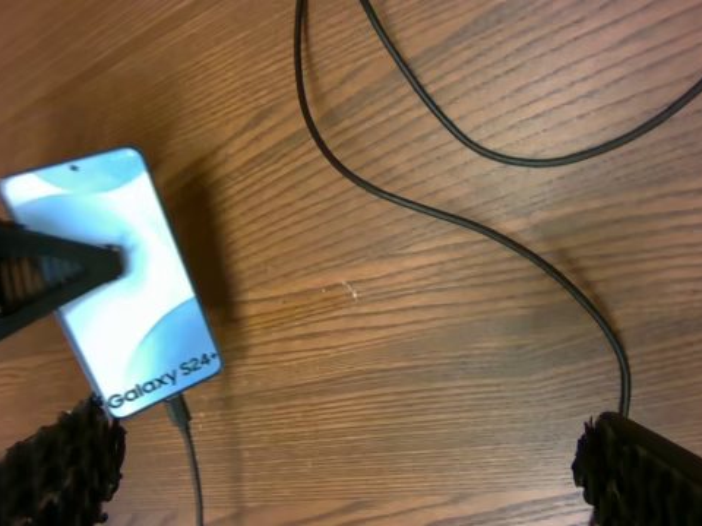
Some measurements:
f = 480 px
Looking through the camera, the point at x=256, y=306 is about 34.9cm away.
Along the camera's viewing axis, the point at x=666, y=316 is 25.0cm out.
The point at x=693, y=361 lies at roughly 24.7cm from the camera.
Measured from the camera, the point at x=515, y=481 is 29.2cm away.
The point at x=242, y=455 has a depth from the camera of 37.2cm.
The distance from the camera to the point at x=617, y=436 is 8.6cm.
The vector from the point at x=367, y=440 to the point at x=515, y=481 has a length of 9.8cm.
